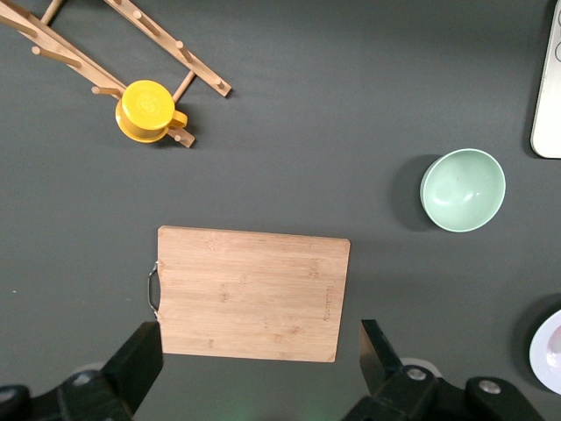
Q: As seen in the photo, which lies farther from the camera: the spot at pixel (x=383, y=24) or the spot at pixel (x=372, y=404)?
A: That's the spot at pixel (x=383, y=24).
Q: For this image, determine the depth of the wooden cutting board at (x=250, y=293).
A: Its depth is about 604mm.
Q: From where this photo was taken, how far away is the spot at pixel (x=421, y=148)?
A: 576mm, roughly.
Q: What's the camera's distance to the spot at pixel (x=188, y=274)?
A: Close to 596mm.
Q: What's the as-the-crow-flies distance from the wooden cutting board at (x=250, y=293) to the spot at pixel (x=181, y=138)?
A: That's roughly 288mm.
Q: Guess how far the spot at pixel (x=26, y=269) is from the lens.
A: Somewhere near 593mm.
